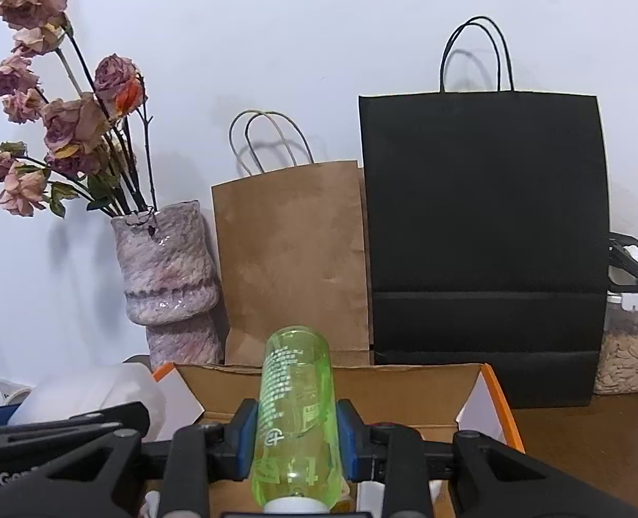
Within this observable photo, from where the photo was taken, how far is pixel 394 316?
38.1cm

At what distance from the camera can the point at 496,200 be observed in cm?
33.6

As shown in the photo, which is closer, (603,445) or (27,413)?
(27,413)

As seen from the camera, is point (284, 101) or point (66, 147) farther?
point (284, 101)

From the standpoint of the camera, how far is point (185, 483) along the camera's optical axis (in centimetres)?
6.1

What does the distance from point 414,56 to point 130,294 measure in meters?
0.47

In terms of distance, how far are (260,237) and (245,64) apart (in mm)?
251

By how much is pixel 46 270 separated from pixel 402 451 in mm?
853

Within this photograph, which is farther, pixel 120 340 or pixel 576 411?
pixel 120 340

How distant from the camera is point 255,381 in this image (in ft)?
1.22

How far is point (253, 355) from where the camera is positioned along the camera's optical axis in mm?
478

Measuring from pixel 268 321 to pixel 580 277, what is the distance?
1.181 feet

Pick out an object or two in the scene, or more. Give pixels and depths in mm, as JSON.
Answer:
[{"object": "box", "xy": [348, 389], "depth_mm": 351}, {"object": "table", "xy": [608, 435], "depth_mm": 268}, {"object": "green bottle", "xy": [296, 420], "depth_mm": 114}]

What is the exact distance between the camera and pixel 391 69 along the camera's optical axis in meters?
0.44

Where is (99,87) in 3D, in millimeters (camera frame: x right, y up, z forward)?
(-218, 186, 323)

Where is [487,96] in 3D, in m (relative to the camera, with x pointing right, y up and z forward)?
(0.162, 0.162, 0.325)

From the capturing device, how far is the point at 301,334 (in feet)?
0.52

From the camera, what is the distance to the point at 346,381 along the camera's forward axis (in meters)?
0.35
